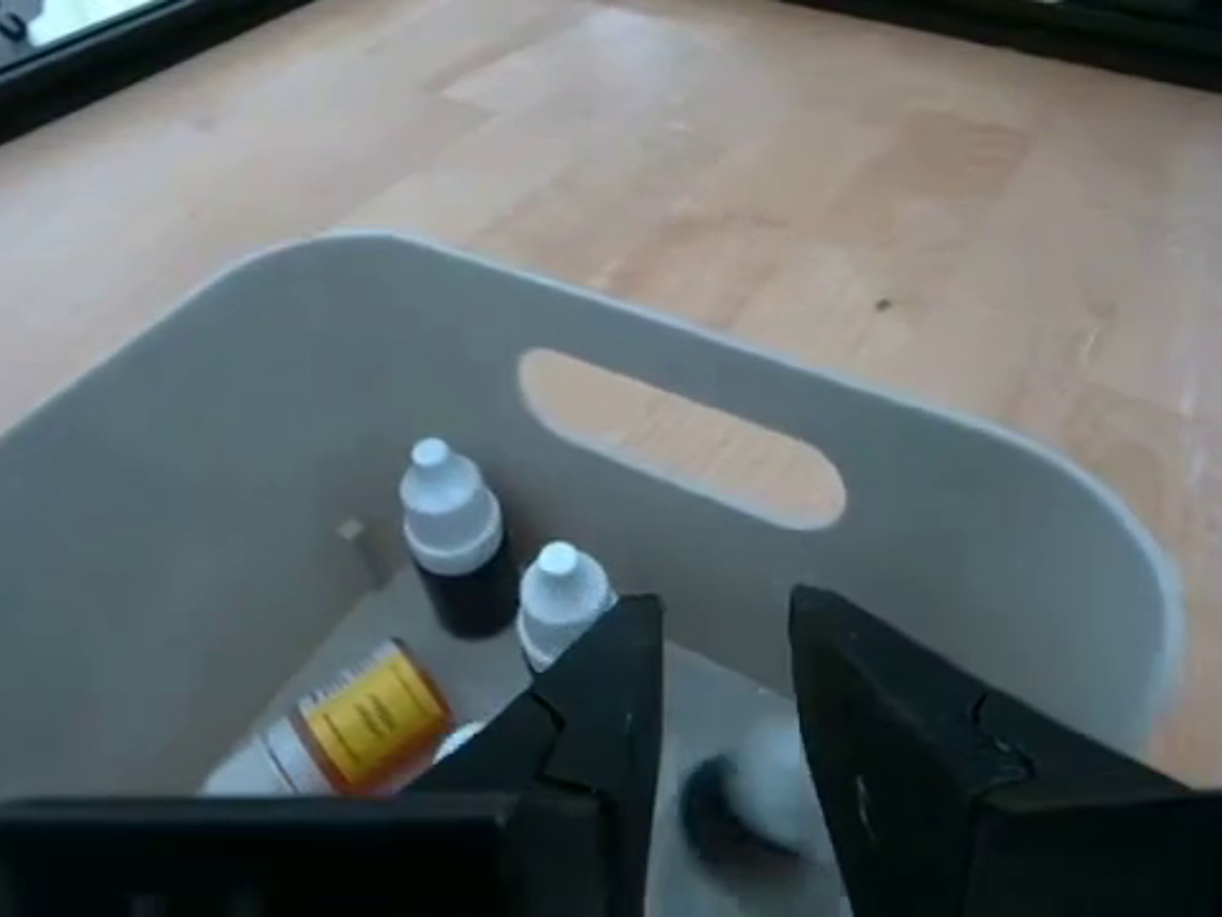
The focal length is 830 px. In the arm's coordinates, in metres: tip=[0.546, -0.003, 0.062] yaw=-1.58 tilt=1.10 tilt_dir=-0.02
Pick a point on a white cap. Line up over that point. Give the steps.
White cap: at (451, 508)
Going straight down, the gripper lands at: (694, 763)
Error right in the image ≈ -0.041 m
Error up in the image ≈ 0.028 m
Image right, in the arm's axes = (cos(yaw), sin(yaw)) = (cos(-1.58), sin(-1.58)) = (-0.009, -1.000)
Image up, in the arm's axes = (-sin(yaw), cos(yaw)) = (1.000, -0.009)
Move = error right · image right + error up · image up = -0.041 · (-0.009, -1.000) + 0.028 · (1.000, -0.009) = (0.028, 0.041) m
Goal = tip + move = (0.546, -0.003) + (0.028, 0.041) = (0.574, 0.038) m
Length of the move = √(0.028² + 0.041²) = 0.050 m
Lined up already (within 0.02 m)? 0.050 ≥ 0.02, so no
